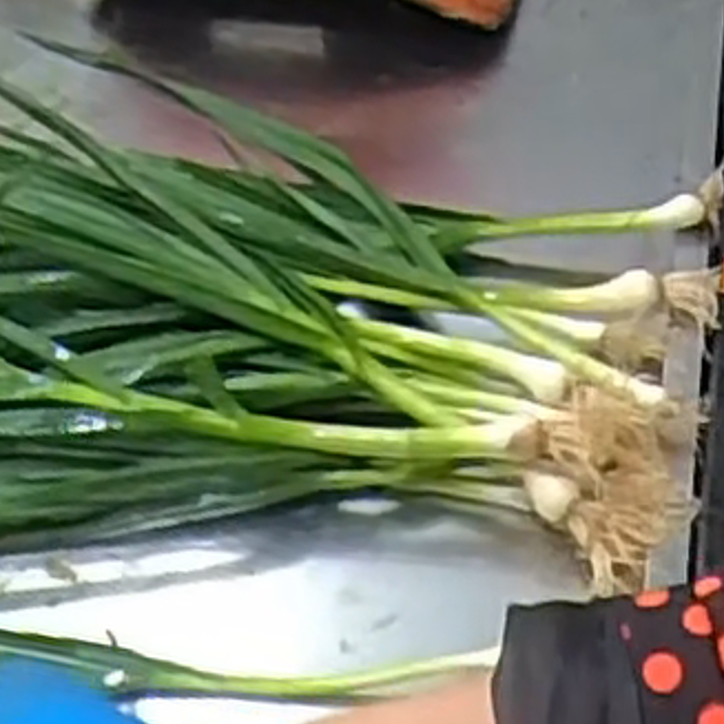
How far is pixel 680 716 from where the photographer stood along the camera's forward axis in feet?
1.184

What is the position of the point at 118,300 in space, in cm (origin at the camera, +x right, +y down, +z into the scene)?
(-12.2, -3.1, 74.0)

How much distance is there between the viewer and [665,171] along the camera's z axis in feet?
2.945

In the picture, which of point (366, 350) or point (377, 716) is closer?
point (377, 716)

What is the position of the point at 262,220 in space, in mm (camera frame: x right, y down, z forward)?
(-54, -77, 792)

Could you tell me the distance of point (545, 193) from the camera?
0.911 metres

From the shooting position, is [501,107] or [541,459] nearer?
[541,459]

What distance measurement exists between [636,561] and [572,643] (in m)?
0.287

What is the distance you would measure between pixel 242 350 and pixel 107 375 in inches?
2.62

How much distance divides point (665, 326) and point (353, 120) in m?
0.319

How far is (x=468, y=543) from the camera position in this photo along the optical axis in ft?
2.395

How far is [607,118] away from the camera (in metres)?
0.891

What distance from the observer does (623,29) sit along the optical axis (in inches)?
38.02

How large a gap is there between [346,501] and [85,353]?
0.147 m

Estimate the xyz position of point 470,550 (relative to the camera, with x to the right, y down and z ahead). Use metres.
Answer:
(0.054, 0.094, 0.732)

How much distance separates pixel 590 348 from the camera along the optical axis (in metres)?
0.745

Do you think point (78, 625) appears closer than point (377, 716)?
No

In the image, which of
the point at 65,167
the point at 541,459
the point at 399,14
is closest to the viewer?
the point at 541,459

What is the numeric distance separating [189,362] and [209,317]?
34 mm

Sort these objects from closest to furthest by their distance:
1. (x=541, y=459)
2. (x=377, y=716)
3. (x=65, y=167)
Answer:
(x=377, y=716)
(x=541, y=459)
(x=65, y=167)

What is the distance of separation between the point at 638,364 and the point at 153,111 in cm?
38.3

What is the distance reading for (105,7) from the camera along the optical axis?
1.010 metres

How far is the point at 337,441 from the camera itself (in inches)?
26.77
